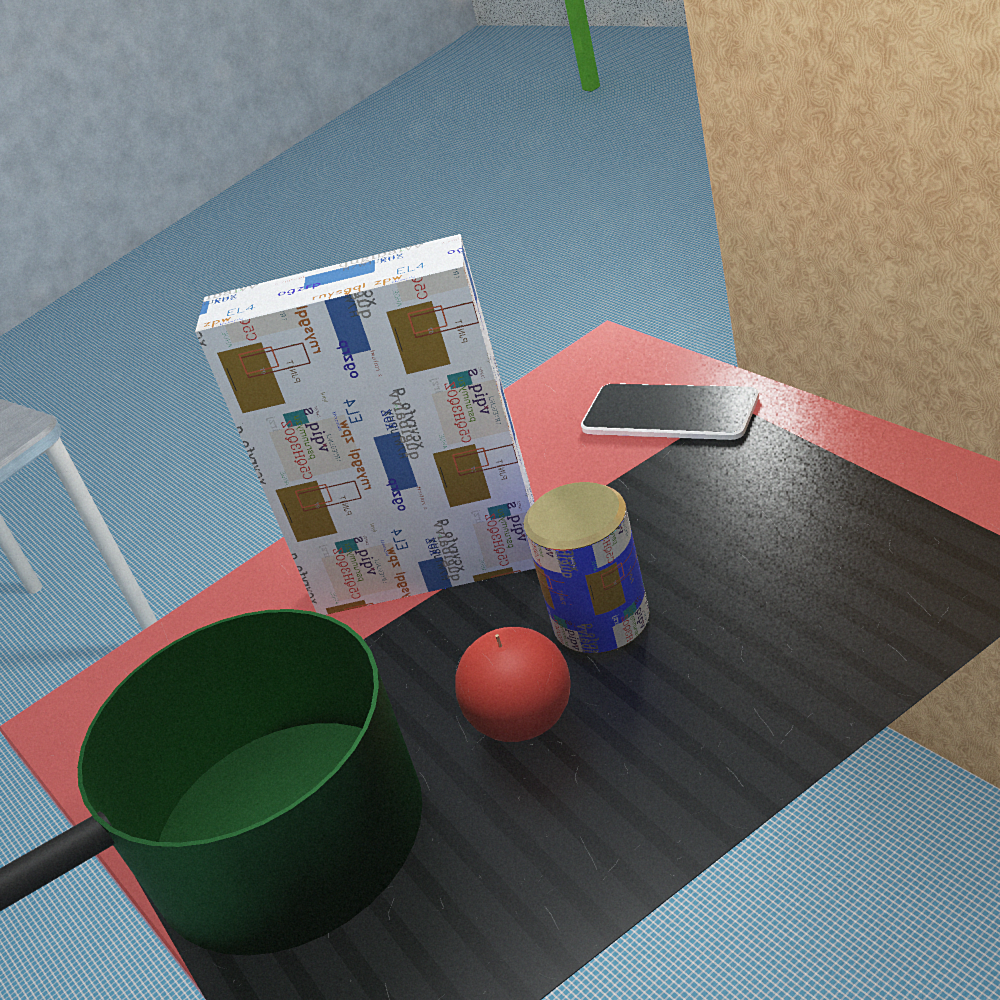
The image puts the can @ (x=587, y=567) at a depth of 0.91 m.
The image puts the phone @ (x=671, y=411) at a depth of 1.17 m.
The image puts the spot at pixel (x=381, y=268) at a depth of 0.92 m.
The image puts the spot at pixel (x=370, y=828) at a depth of 0.81 m.
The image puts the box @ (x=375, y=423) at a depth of 0.97 m.
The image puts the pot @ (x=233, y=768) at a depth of 0.95 m.
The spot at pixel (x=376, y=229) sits 3.33 m from the camera.
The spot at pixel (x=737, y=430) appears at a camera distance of 1.13 m.
